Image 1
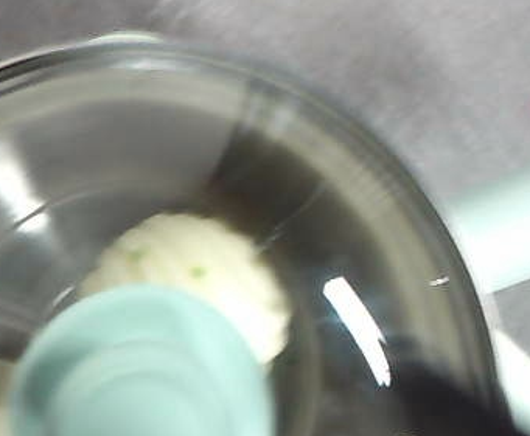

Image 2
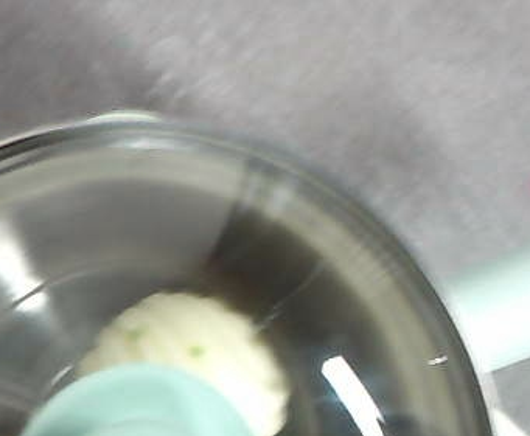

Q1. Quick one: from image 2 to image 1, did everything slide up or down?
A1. Up

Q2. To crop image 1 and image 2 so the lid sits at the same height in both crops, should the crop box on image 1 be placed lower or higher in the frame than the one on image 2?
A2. Higher

